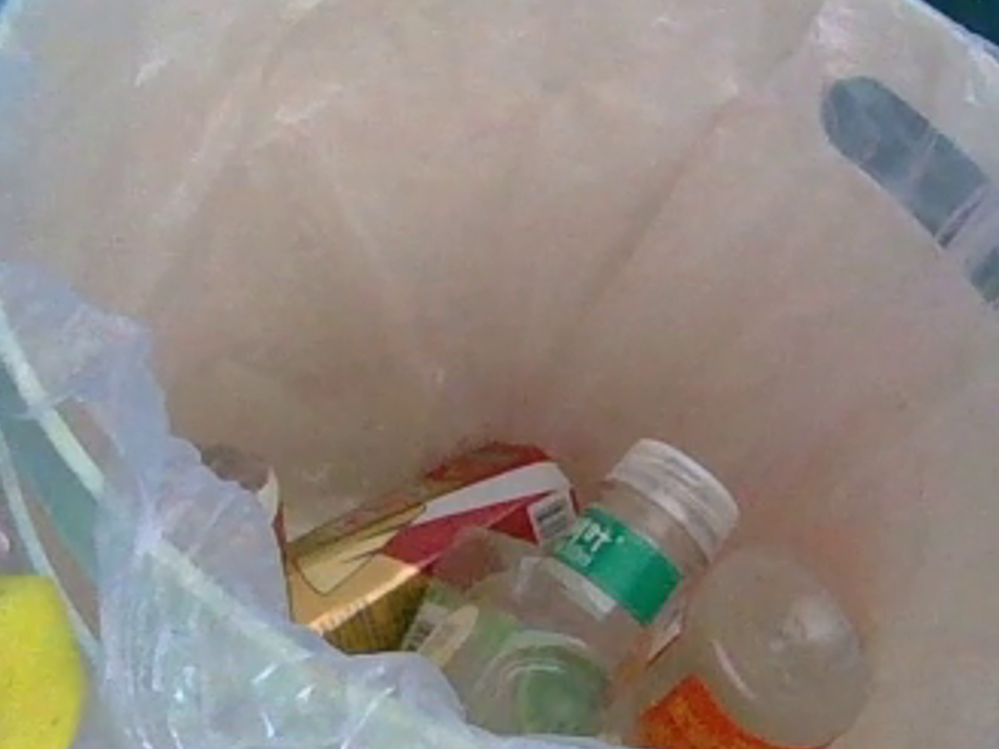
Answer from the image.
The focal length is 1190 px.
The horizontal direction the bin at pixel (357, 156) must move in the image to reach the green label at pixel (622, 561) is right.
In image terms, the vertical direction the green label must move to reach the bin at pixel (357, 156) is up.
